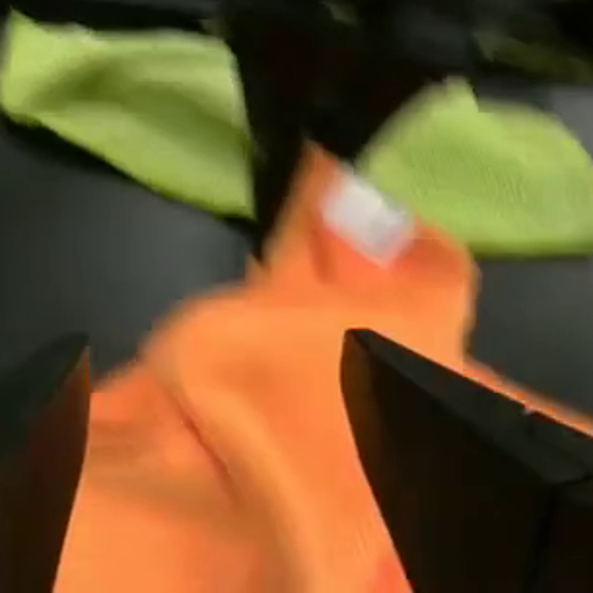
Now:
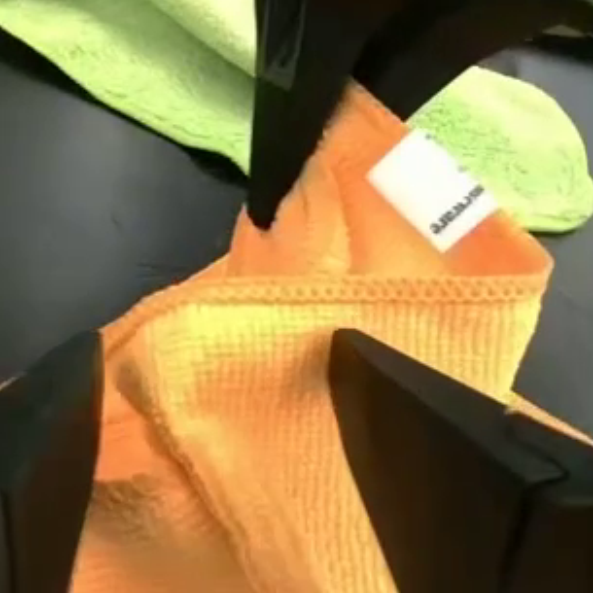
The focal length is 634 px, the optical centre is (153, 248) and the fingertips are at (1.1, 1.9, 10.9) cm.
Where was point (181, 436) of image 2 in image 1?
[201, 416]
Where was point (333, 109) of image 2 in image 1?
[295, 164]
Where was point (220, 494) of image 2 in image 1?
[235, 461]
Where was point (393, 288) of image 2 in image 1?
[353, 295]
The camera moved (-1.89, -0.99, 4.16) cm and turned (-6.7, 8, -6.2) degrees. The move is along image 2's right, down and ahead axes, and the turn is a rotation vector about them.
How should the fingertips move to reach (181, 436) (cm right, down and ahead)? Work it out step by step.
Same point in image 1: (201, 416)
Lens distortion: small
Corrected for the turn = (201, 416) rotated by (6.7, -8, 6.2) degrees = (98, 338)
Shift in y = 338 - 436 = -98 px
Pixels from centre = 338 - 248 = 90 px
Depth = (focal length * move down - pixels from centre * move ahead) / shift = (634 * (-0.99) - 90 * 4.16) / (-98) = (-627.66 - 374.4) / (-98) = -1002.06 / (-98) = 10.2 cm
Right of the camera = (x - centre x) * depth / focal length = (181 - 153) * 10.2 / 634 = 0.5 cm
Down from the camera = (y - centre y) * depth / focal length = (436 - 248) * 10.2 / 634 = 3.0 cm
From the fingertips = (right, down, depth) - fingertips = (0.5, 3.0, 10.2) - (1.1, 1.9, 10.9) = (-0.6, 1.1, -0.7) cm
Between the fingers? yes
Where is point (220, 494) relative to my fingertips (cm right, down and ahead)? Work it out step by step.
Same point in image 1: (235, 461)
Lens distortion: small
Corrected for the turn = (235, 461) rotated by (6.7, -8, 6.2) degrees = (126, 383)
Shift in y = 383 - 494 = -111 px
Pixels from centre = 383 - 248 = 135 px
Depth = (focal length * move down - pixels from centre * move ahead) / shift = (634 * (-0.99) - 135 * 4.16) / (-111) = (-627.66 - 561.6) / (-111) = -1189.26 / (-111) = 10.7 cm
Right of the camera = (x - centre x) * depth / focal length = (220 - 153) * 10.7 / 634 = 1.1 cm
Down from the camera = (y - centre y) * depth / focal length = (494 - 248) * 10.7 / 634 = 4.2 cm
From the fingertips = (right, down, depth) - fingertips = (1.1, 4.2, 10.7) - (1.1, 1.9, 10.9) = (0.0, 2.3, -0.2) cm
Between the fingers? no
